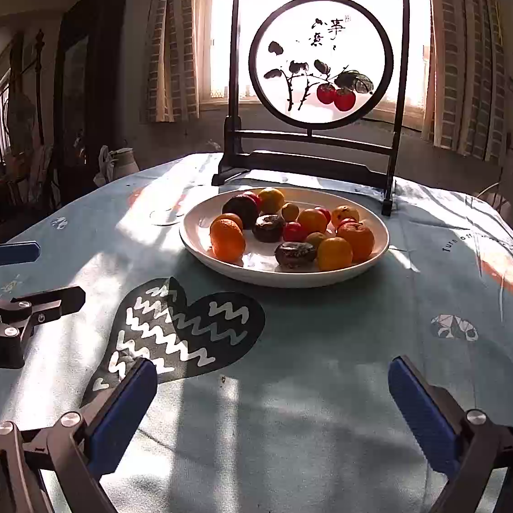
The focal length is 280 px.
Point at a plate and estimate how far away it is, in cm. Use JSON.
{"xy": [256, 257], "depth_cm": 31.4}
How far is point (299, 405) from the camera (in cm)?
17.4
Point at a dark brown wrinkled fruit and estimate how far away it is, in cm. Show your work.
Location: (292, 255)
Endpoints: (275, 255), (316, 255)
Span in the image = 316 − 275 = 41 px
Actual span ≈ 4.2 cm
Distance from the camera = focal length × actual span / span in the image = 280 × 4.2 / 41 = 28.7 cm
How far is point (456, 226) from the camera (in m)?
0.406
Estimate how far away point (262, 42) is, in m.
0.433
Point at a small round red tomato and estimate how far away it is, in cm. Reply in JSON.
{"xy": [295, 232], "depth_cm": 32.9}
